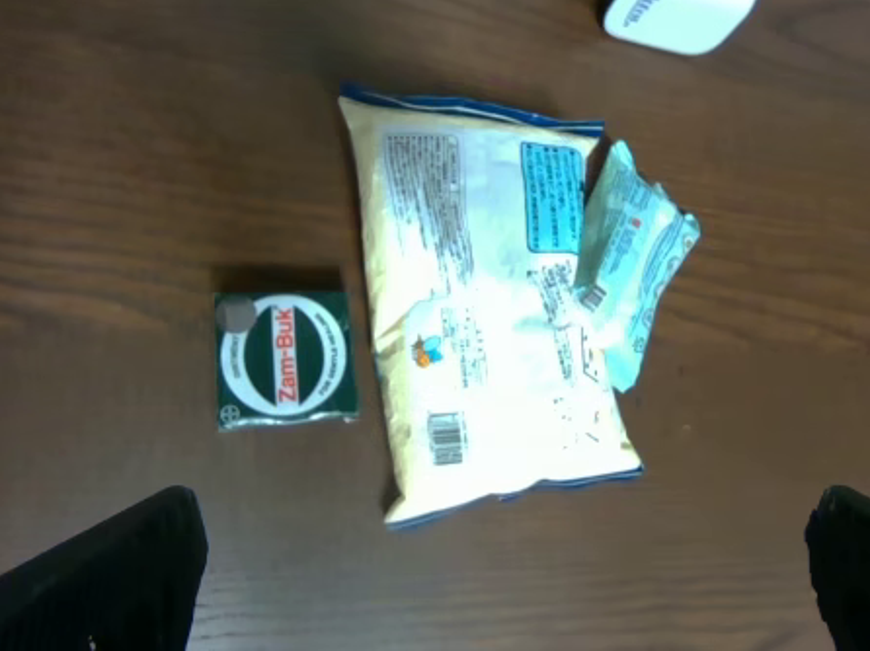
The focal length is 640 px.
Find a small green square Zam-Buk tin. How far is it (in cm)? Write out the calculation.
Location: (285, 330)
Edge pixels: (218, 361), (352, 359)
Size in the image = √((352 − 218)² + (361 − 359)²) = 134 px
Actual size ≈ 5.9 cm
Distance = focal length × actual size / size in the image = 640 × 5.9 / 134 = 28.2 cm
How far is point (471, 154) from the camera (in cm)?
29.8
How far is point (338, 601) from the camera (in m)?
0.306
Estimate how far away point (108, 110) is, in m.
0.307
